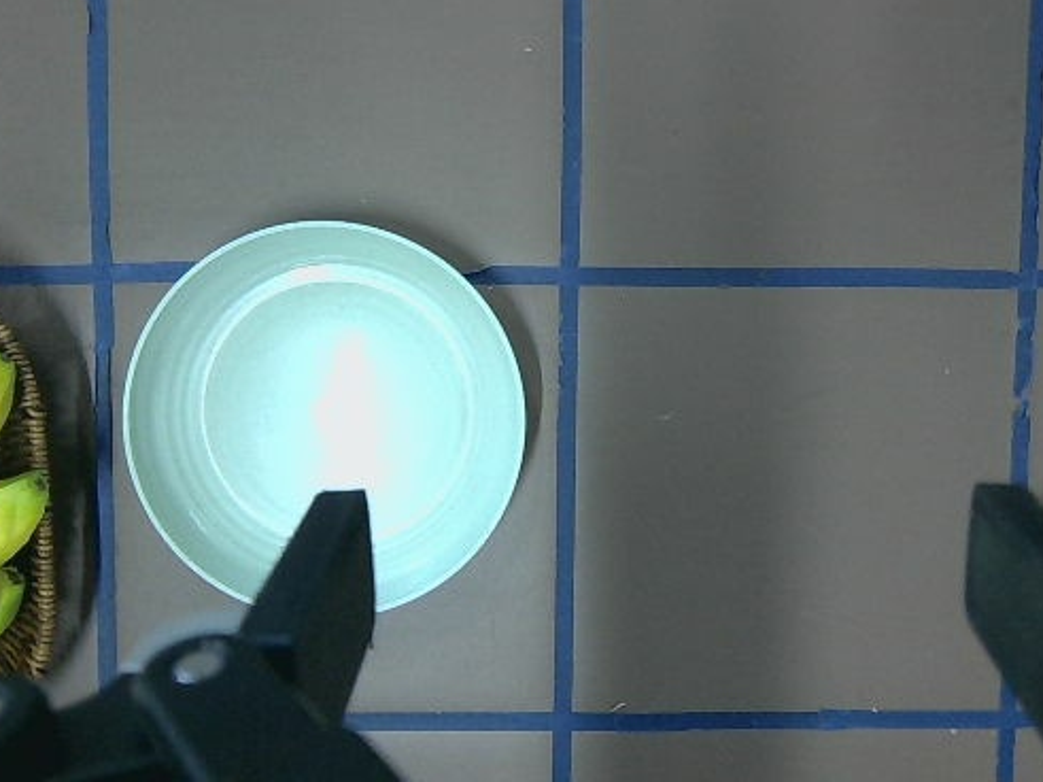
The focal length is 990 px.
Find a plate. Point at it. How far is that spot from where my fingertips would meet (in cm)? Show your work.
Where the fingertips would meet: pixel (668, 509), depth ~ 15.9 cm
Plate: pixel (321, 355), depth ~ 50.6 cm
Ahead = object depth - fingertip depth = 50.6 - 15.9 = 34.7 cm
Right of the fingertips ~ -15.2 cm
Down from the fingertips ~ 0.6 cm
Straight-line distance = sqrt(ahead**2 + right**2 + down**2) = sqrt(34.7**2 + (-15.2)**2 + 0.6**2) = 37.9 cm
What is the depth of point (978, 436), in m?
0.52
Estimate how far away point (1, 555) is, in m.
0.44
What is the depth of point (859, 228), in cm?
51.3
